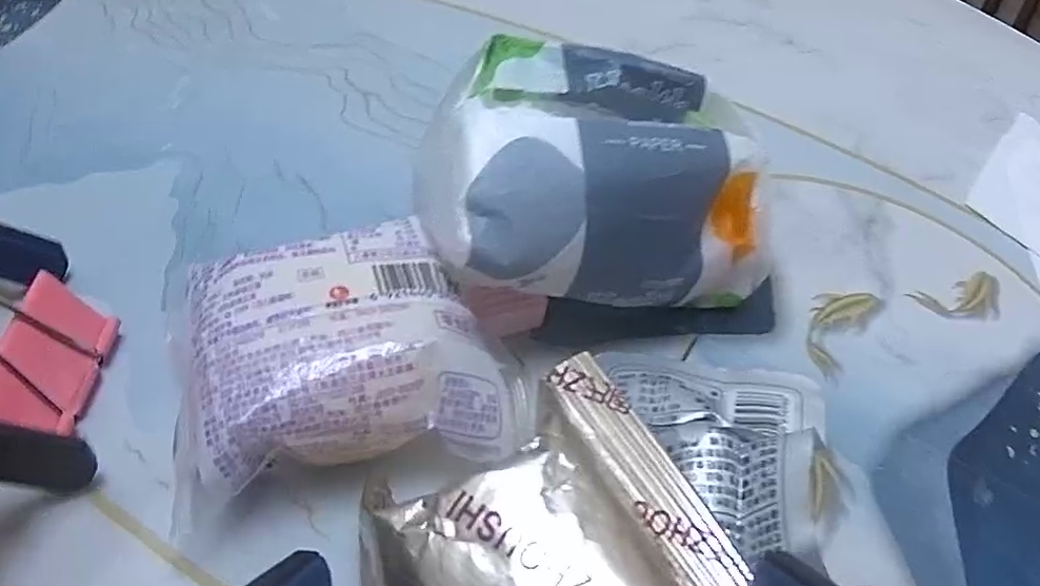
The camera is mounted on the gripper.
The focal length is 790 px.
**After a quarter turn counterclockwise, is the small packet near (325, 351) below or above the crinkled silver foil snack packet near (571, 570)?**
below

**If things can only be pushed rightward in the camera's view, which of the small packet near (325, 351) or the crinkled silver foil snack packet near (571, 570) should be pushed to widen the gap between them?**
the crinkled silver foil snack packet

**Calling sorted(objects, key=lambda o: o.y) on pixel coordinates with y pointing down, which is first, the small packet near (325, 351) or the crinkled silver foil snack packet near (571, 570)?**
the small packet

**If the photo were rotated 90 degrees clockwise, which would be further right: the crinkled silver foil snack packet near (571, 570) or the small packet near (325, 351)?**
the small packet

